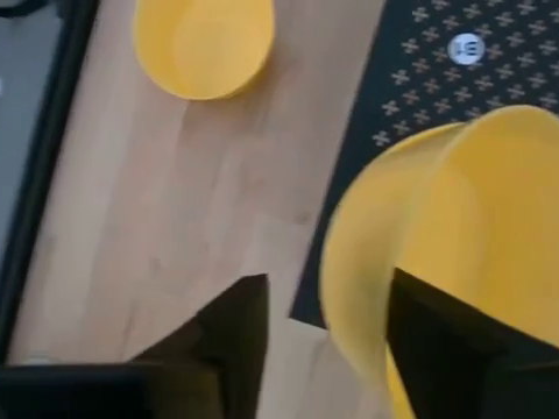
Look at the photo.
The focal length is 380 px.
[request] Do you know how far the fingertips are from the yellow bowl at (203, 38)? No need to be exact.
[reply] 31 cm, roughly.
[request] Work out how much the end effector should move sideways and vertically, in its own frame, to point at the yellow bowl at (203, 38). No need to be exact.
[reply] The gripper should go 9 cm to the left and 9 cm up.
